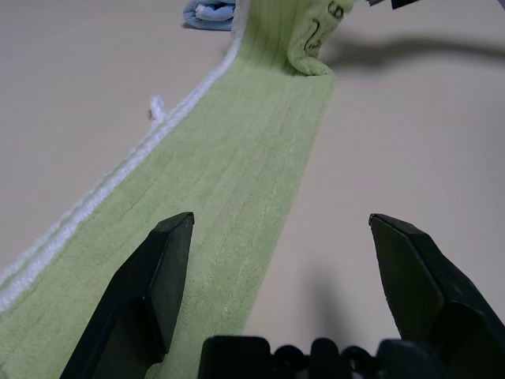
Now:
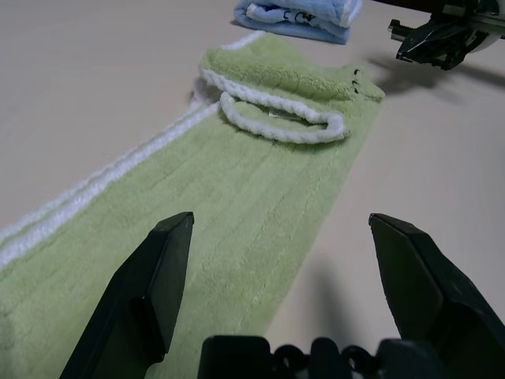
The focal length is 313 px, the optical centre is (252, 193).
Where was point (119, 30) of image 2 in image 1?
[75, 54]
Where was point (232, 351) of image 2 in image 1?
on the gripper
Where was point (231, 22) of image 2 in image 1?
[183, 25]
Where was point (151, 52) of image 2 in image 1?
[110, 72]
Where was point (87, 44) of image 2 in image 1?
[47, 75]
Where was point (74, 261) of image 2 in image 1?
[72, 285]
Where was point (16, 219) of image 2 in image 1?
[14, 258]
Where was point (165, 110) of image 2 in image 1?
[131, 129]
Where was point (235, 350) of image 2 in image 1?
on the gripper
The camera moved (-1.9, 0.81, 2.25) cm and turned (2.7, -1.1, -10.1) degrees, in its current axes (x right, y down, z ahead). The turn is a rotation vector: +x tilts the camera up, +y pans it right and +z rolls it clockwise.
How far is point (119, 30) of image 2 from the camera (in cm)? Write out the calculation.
Match in image 1: (75, 54)
Lens distortion: small
Without the rotation = (75, 54) rotated by (-2.7, 1.1, 10.1) degrees = (111, 45)
Shift in y = 45 − 30 = 15 px
Pixels from centre = 45 − 193 = -148 px
Depth = (focal length × move down − pixels from centre × move ahead) ÷ shift = (313 × 0.81 − (-148) × 2.25) ÷ 15 = (253.53 − (-333)) ÷ 15 = 586.53 ÷ 15 = 39.1 cm
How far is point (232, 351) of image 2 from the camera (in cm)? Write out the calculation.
Match in image 1: it moves with the camera, so can't triangulate
Depth ≈ 6.2 cm
